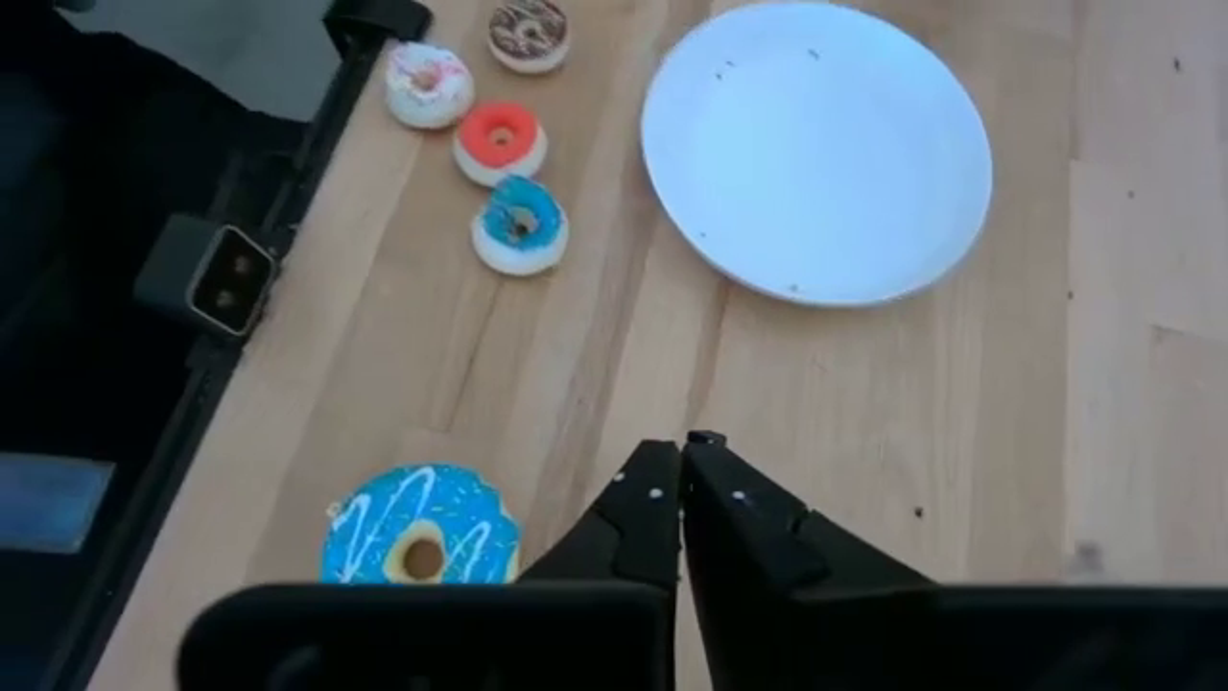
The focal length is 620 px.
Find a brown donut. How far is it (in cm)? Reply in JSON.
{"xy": [519, 29], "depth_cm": 36.0}
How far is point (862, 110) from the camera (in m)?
0.356
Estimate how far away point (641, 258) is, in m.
0.333
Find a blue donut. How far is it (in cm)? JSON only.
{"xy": [428, 501], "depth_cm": 26.4}
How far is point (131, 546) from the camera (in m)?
0.279
